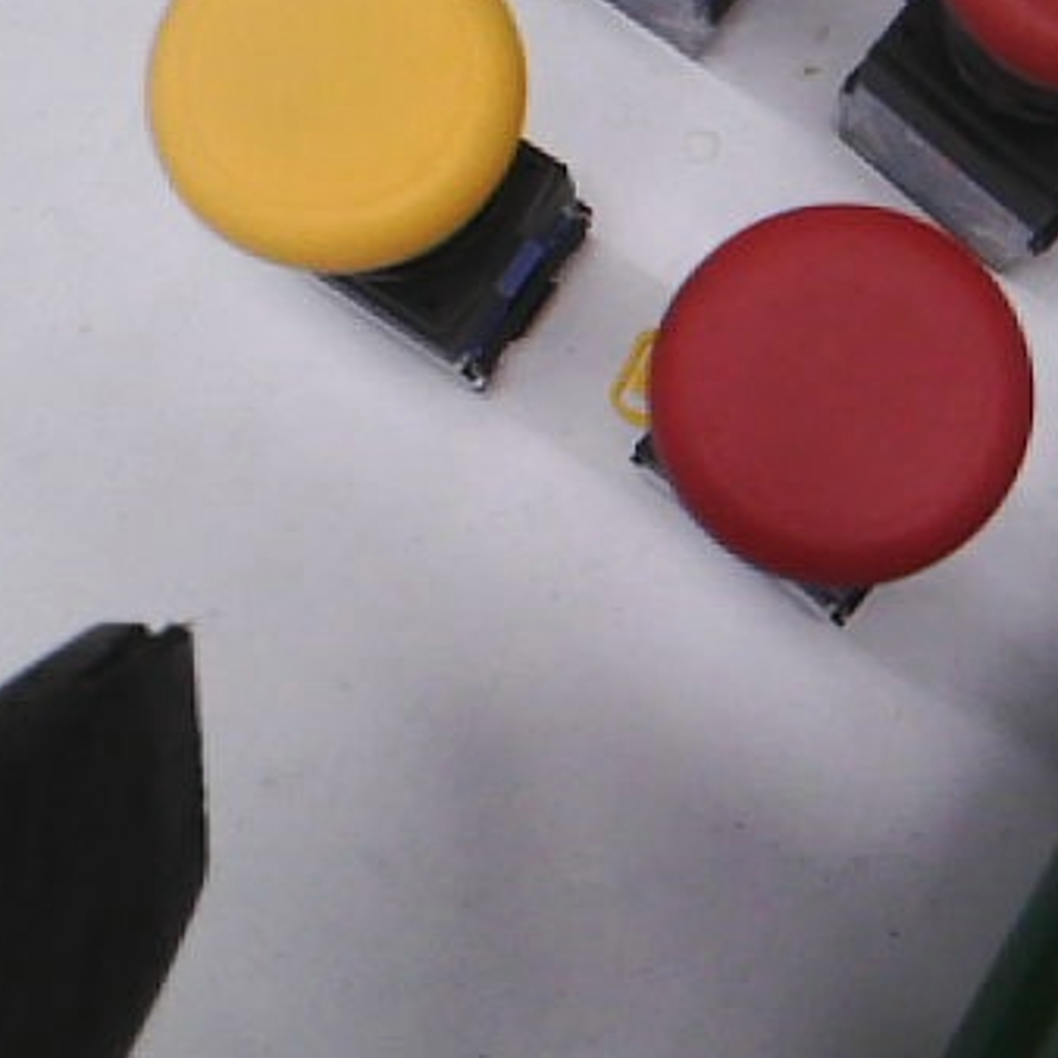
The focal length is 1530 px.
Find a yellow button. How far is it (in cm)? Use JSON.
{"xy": [339, 54], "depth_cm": 15.6}
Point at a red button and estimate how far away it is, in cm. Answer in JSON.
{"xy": [840, 383], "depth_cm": 15.0}
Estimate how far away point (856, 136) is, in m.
0.228
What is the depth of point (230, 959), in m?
0.211
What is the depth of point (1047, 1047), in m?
0.146
